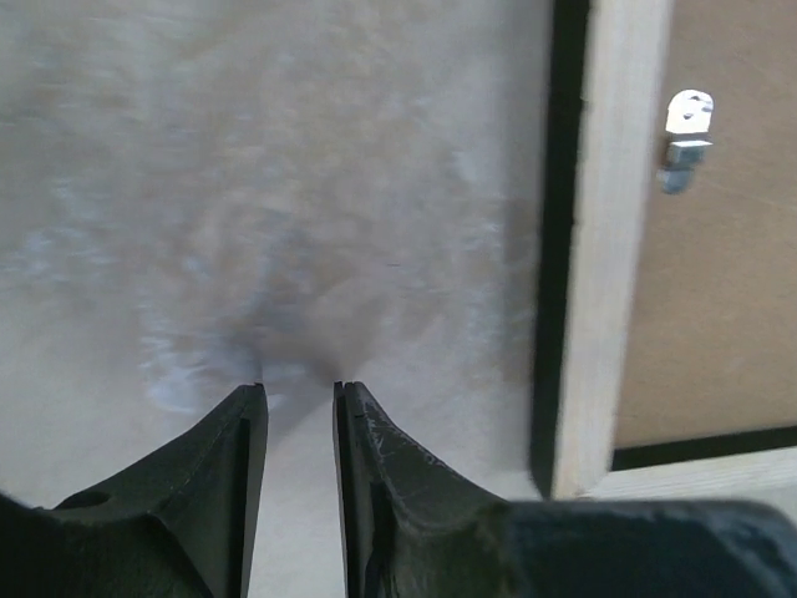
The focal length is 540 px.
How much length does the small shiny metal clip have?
2.5 centimeters
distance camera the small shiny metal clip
13.0 centimeters
